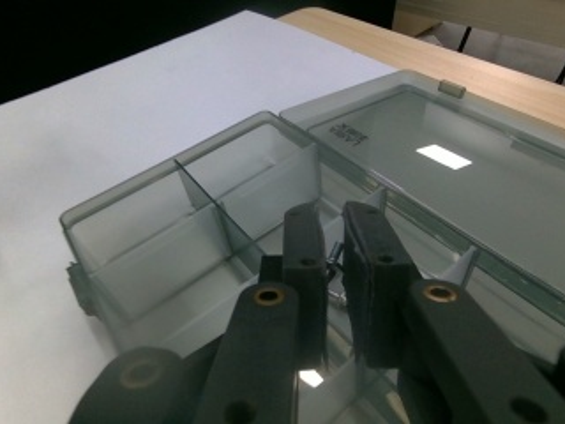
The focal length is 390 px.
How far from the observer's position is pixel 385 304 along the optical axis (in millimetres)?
75

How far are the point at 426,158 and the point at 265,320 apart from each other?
0.209m

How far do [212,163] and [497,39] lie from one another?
203.4cm

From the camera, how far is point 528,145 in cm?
24.0

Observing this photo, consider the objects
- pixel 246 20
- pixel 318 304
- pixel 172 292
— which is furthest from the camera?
pixel 246 20

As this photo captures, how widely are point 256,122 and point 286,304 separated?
17.8cm

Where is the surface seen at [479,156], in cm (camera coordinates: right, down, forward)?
(12.6, -3.5, 24.0)

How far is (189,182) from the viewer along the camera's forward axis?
0.207m

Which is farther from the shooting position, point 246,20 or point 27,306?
point 246,20

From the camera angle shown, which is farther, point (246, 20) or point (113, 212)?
point (246, 20)

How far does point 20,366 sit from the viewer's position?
184mm

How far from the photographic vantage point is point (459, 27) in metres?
1.885

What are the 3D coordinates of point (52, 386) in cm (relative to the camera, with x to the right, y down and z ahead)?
(-10.4, 7.8, 17.5)

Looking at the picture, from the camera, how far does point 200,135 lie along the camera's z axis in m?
0.299

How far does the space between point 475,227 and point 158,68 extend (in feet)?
1.102

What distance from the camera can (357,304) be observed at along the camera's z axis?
0.083m

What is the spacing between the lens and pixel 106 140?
0.311 m

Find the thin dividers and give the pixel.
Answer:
[203,205]
